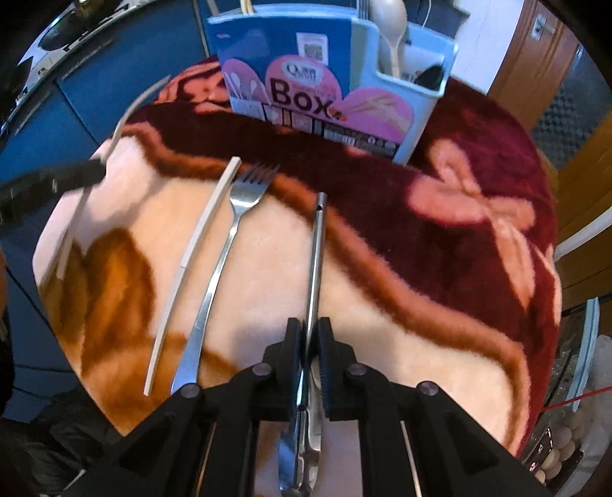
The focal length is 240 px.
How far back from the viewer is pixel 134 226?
0.490ft

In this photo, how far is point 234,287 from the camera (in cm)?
13.2

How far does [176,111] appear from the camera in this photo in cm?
20.1

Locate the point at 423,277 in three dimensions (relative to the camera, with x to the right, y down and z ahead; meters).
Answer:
(0.072, 0.007, 0.132)

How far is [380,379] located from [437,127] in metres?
0.244

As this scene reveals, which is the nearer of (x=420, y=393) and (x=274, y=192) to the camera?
(x=420, y=393)

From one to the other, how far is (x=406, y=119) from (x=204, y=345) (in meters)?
0.196

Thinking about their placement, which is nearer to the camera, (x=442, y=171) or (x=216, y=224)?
(x=216, y=224)

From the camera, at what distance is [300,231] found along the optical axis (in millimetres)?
143

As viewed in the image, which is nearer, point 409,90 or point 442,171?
point 409,90

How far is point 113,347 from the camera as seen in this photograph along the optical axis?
118mm

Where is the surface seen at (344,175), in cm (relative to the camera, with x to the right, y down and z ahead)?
(2.7, -6.5, 15.8)

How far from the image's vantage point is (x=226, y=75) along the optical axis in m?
0.150

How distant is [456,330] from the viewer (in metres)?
0.120

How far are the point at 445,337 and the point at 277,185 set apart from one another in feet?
0.485

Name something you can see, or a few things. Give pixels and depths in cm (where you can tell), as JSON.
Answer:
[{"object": "pale spoon", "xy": [389, 23]}, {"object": "pale chopstick", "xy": [194, 243], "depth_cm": 13.7}, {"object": "metal fork", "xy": [229, 237], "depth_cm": 14.0}, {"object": "metal handle", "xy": [317, 249], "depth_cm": 13.2}]

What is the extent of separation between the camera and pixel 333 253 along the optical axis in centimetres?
13.8

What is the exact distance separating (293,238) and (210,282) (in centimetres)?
5.7
